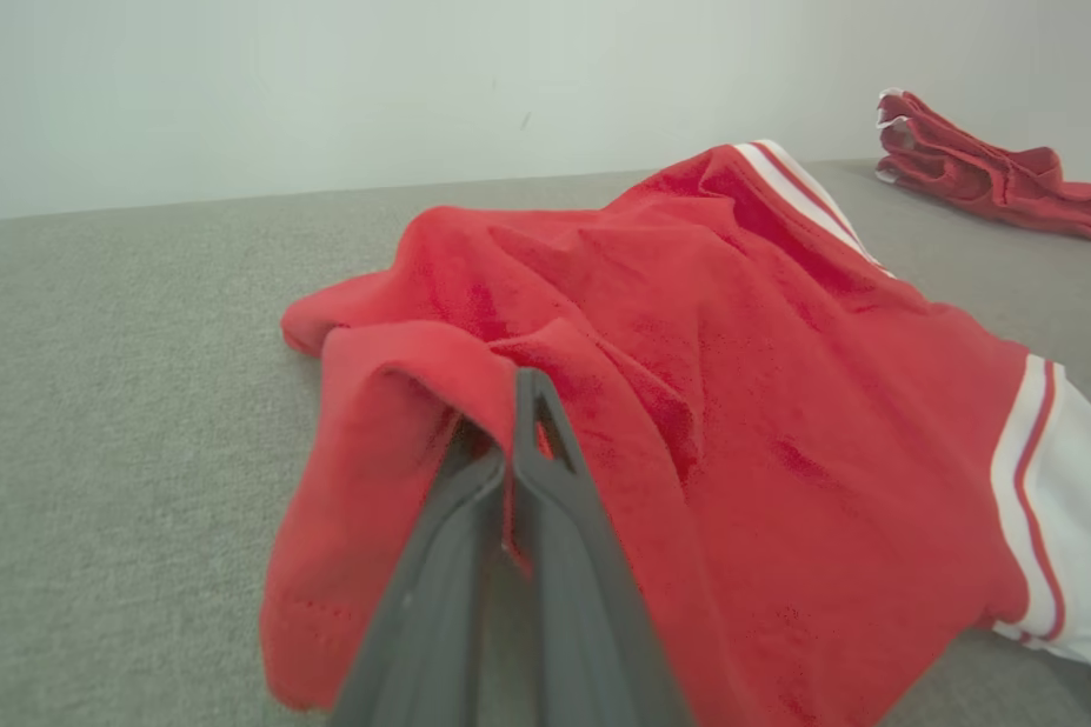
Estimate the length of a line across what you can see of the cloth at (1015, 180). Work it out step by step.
Physical span ≈ 4.8 cm
Edge pixels: (1000, 221), (1026, 151)
Span in the image = √((1026 − 1000)² + (221 − 151)²) = 75 px
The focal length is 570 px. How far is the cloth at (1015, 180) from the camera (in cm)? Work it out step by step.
Distance from the camera = focal length × physical span / span in the image = 570 × 4.8 / 75 = 36.5 cm
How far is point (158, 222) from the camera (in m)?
0.327
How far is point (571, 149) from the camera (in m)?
0.588
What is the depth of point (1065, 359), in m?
0.264
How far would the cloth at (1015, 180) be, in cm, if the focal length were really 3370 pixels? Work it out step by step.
Distance from the camera = focal length × physical span / span in the image = 3370 × 4.8 / 75 = 215.7 cm
